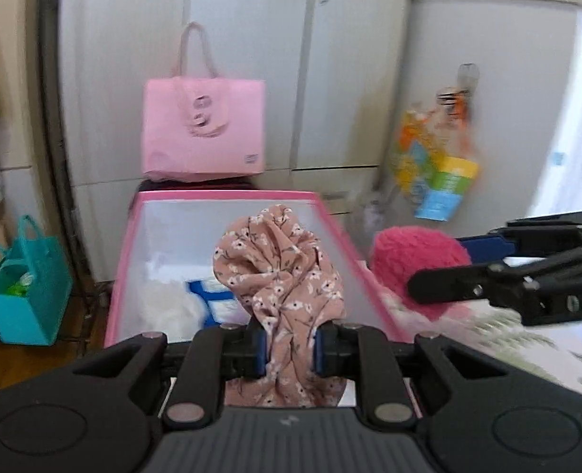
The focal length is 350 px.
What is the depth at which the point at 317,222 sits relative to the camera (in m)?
0.403

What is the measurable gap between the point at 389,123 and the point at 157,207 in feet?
3.314

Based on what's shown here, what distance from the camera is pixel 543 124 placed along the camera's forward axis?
0.589m

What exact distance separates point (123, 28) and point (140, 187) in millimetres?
442

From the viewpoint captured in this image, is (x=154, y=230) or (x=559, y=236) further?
(x=154, y=230)

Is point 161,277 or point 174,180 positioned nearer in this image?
point 161,277

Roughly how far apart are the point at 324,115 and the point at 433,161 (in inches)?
15.94

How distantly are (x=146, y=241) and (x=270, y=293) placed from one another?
0.304 metres

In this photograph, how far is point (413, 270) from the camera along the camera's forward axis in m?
0.181

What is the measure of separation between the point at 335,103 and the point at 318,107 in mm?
60

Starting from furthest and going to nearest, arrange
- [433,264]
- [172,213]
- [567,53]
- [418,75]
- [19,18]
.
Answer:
1. [418,75]
2. [19,18]
3. [567,53]
4. [172,213]
5. [433,264]

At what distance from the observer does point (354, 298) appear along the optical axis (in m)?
0.315

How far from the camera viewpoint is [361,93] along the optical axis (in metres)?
1.073

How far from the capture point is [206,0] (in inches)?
30.08

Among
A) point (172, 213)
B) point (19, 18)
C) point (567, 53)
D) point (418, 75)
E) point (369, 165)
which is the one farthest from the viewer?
point (369, 165)

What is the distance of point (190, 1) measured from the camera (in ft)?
2.462

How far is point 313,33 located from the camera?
2.994ft

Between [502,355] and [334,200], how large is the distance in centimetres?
96.1

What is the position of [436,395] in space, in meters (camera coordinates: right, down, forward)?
(0.034, 0.038, 0.073)

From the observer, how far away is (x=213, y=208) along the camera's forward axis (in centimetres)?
39.2

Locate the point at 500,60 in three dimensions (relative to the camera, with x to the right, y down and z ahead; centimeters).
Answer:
(51.4, -42.5, 67.5)

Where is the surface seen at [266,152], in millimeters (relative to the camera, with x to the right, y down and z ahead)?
(-77, -260, 1075)

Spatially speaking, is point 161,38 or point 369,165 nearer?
point 161,38
